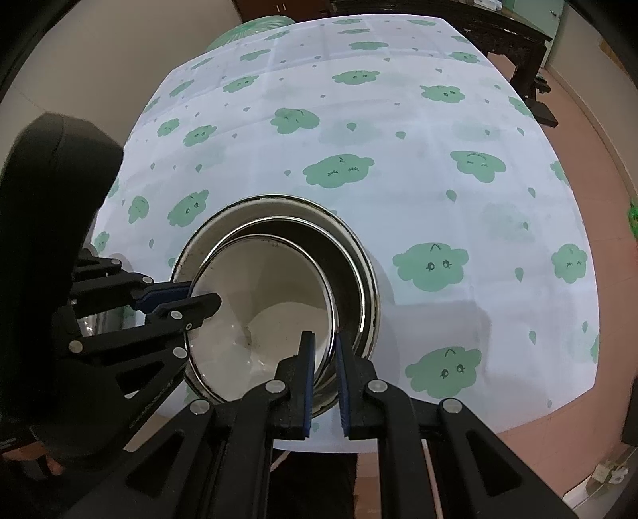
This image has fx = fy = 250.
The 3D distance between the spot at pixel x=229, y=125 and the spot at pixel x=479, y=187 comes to 331mm.
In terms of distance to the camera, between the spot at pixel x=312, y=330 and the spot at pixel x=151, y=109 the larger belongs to the spot at pixel x=151, y=109.
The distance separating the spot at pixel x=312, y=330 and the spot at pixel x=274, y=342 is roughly 32mm.
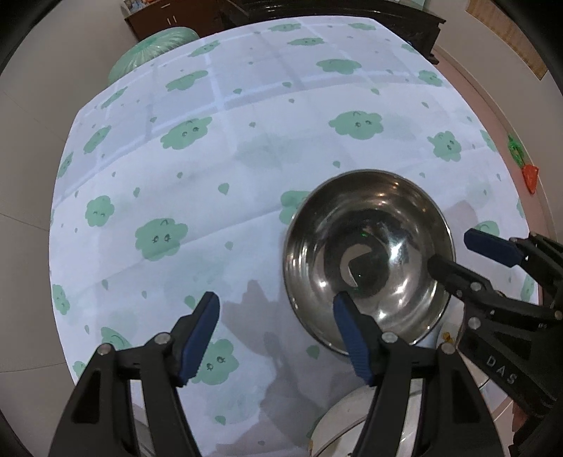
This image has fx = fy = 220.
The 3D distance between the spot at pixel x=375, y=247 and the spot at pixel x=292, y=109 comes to 178mm.
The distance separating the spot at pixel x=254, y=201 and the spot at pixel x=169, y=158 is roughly 122mm.
